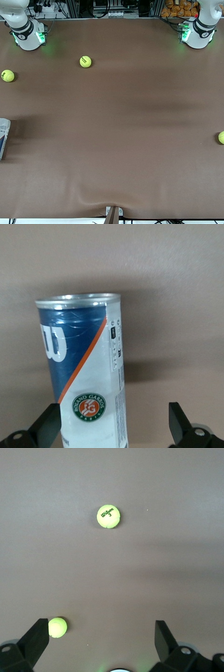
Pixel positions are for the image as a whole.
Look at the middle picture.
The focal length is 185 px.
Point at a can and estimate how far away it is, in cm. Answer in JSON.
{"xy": [91, 381], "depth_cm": 16.0}
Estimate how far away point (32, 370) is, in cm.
23.7
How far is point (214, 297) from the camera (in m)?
0.20
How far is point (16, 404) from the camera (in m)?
0.25
